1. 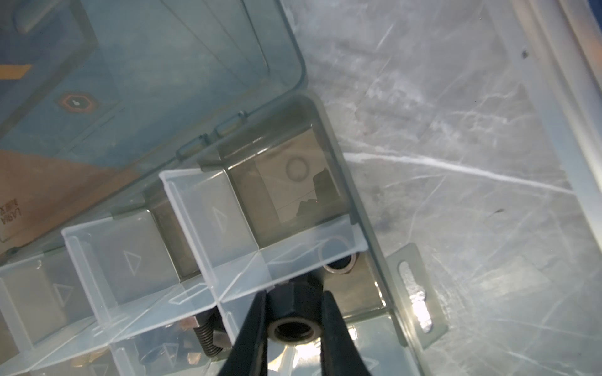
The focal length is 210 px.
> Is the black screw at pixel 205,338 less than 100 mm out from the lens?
no
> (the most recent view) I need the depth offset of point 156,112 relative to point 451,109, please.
approx. 37 mm
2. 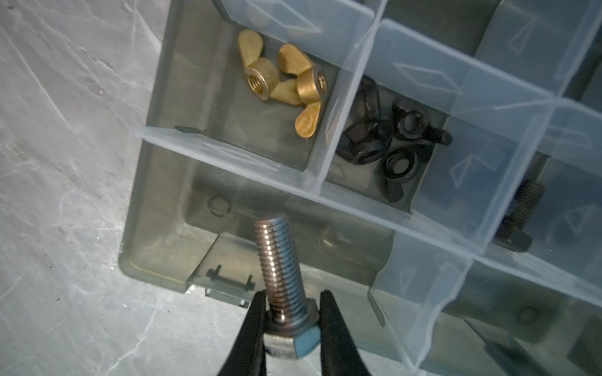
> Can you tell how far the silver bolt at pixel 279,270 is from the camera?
approx. 80 mm
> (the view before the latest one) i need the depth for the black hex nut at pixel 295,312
approx. 78 mm
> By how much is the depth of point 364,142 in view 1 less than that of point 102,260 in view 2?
21 mm
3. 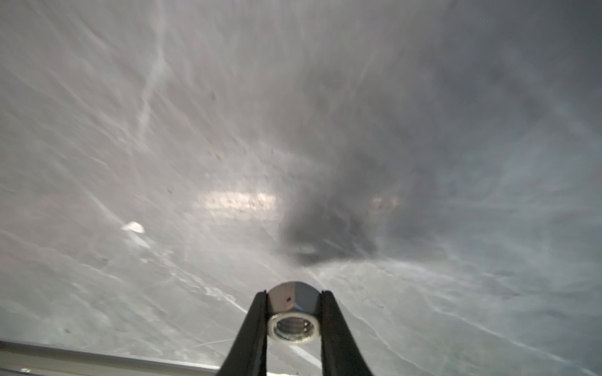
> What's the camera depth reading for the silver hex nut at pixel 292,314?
approx. 82 mm
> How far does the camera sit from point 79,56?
approx. 89 mm
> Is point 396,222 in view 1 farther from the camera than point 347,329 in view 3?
yes
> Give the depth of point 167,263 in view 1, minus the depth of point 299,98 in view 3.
78 mm
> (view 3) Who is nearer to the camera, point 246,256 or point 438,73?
point 438,73
